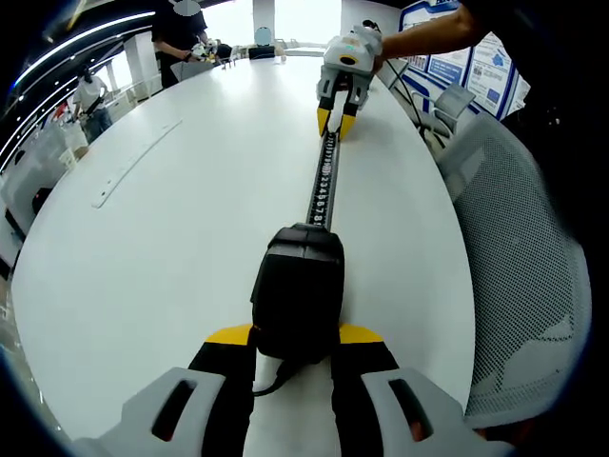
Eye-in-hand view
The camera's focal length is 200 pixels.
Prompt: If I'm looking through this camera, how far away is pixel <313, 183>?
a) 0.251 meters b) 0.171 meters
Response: a

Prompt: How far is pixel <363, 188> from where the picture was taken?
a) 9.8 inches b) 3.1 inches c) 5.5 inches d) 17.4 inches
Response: a

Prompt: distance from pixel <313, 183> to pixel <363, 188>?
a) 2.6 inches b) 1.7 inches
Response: a

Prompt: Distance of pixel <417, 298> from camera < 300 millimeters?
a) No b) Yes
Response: b

